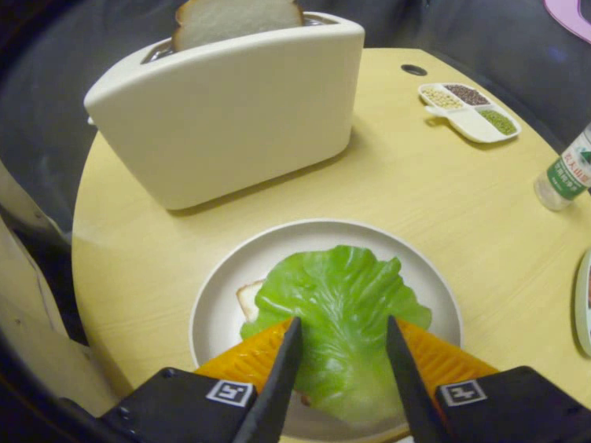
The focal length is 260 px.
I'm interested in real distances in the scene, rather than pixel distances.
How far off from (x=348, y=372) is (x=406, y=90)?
426mm

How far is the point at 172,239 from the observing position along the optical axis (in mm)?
237

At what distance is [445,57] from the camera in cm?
43.8

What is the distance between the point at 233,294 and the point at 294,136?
0.151 meters

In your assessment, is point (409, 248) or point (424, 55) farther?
point (424, 55)

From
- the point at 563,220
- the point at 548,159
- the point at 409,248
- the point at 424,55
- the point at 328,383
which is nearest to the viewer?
the point at 328,383

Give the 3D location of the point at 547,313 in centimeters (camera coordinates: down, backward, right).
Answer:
(11.6, -15.3, 25.4)

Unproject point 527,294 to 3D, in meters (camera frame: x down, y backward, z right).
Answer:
(0.087, -0.169, 0.226)

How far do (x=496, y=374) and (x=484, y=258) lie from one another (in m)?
0.185

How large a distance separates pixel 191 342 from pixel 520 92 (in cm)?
69.6

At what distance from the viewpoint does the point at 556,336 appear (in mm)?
136

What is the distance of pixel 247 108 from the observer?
0.160 meters

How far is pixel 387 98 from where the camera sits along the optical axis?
32.1cm

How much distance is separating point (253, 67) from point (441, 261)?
0.755 feet

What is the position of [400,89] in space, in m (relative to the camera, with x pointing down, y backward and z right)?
(-0.246, -0.335, 0.154)

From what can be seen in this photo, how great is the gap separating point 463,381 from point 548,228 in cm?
29.4

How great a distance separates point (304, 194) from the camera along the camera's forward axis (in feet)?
0.813

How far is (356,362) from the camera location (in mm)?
113

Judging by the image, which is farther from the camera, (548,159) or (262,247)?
(548,159)

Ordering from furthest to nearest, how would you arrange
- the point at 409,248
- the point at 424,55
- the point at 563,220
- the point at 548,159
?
the point at 424,55
the point at 548,159
the point at 563,220
the point at 409,248

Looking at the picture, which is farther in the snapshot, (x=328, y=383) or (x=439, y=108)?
(x=439, y=108)

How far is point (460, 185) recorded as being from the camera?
0.779ft

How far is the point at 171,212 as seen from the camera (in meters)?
0.253
